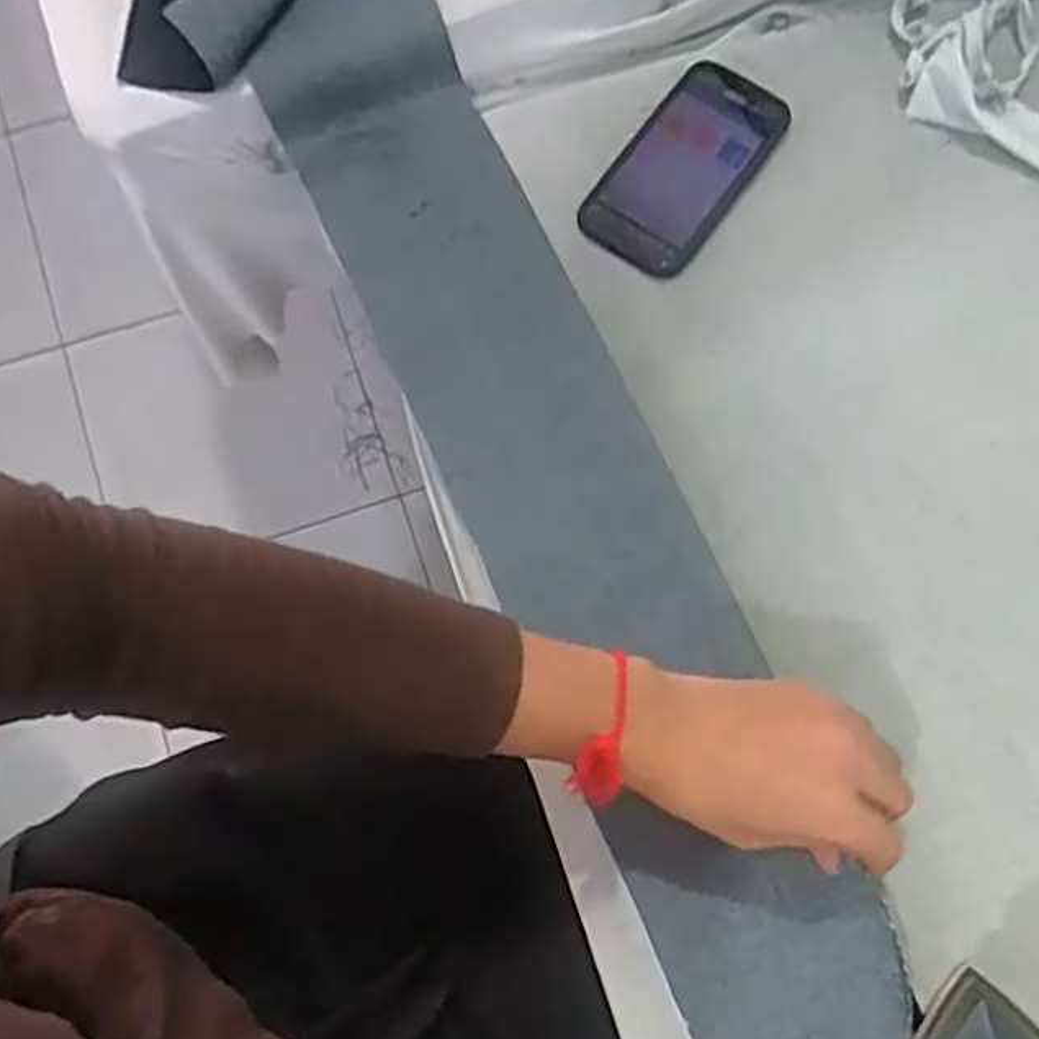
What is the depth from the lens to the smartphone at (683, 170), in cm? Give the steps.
Opposite edges: (753, 82), (618, 259)
Actual span across the line of sight ≈ 14.0 cm
Apparent span = √((753 - 618)² + (259 - 82)²) = 223 px
Focal length ≈ 970 px
Depth = focal length × actual span / apparent span = 970 × 14.0 / 223 = 60.9 cm
